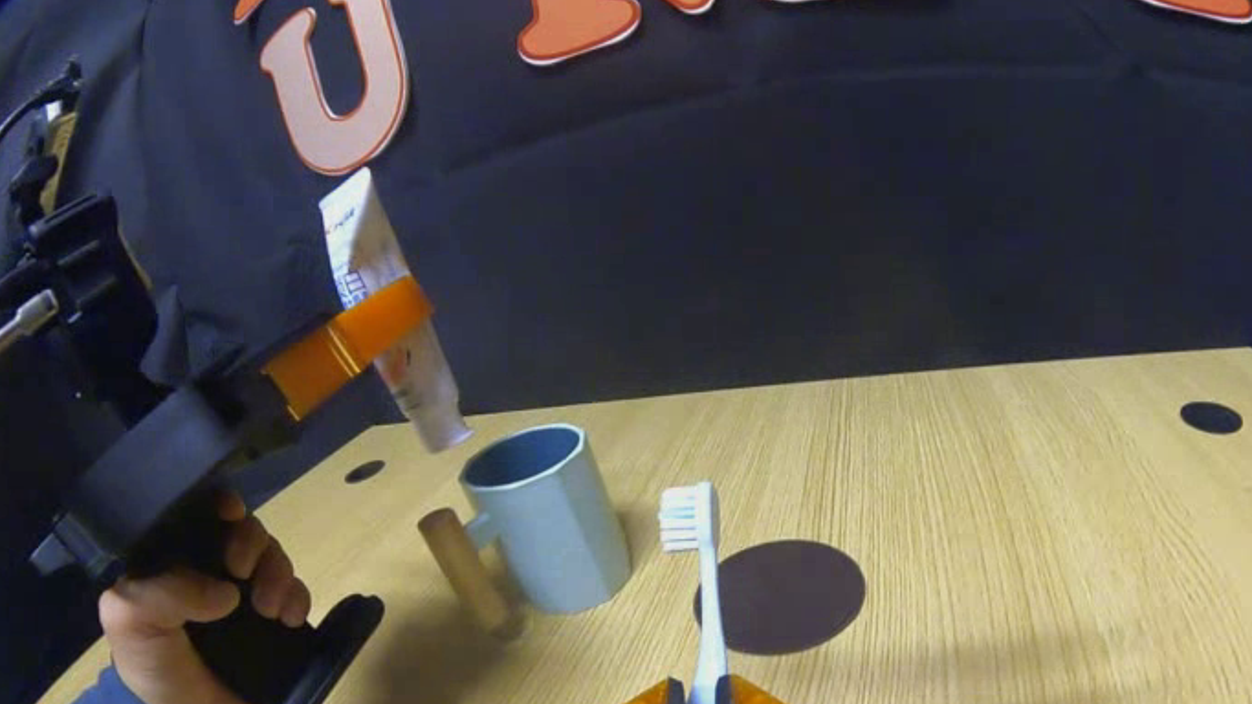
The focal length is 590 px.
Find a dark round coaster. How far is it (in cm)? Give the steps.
Pixel: (787, 594)
Opposite edges: (721, 607), (864, 583)
Size in pixels = sqrt((864 - 721)^2 + (607 - 583)^2) = 145 px
True size: about 7.7 cm
Depth = focal length * true size / size in pixels = 590 * 7.7 / 145 = 31.3 cm
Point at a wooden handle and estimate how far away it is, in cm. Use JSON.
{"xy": [464, 569], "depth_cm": 28.2}
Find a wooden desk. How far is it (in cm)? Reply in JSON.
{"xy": [1069, 582], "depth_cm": 24.9}
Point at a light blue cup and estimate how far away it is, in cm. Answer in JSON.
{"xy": [547, 517], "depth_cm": 29.4}
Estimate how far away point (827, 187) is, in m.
0.42
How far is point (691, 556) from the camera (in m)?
0.35
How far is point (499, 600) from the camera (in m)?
0.30
